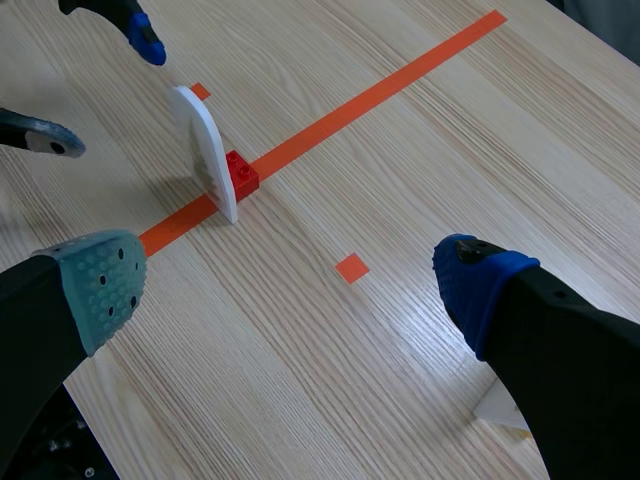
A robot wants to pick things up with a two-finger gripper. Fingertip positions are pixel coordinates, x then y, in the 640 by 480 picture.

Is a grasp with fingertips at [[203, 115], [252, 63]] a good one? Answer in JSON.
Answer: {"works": false, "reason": "finger_hits_object"}

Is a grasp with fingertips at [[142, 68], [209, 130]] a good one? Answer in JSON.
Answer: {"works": false, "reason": "finger_hits_object"}

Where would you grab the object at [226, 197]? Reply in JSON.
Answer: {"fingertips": [[181, 148], [224, 123]]}

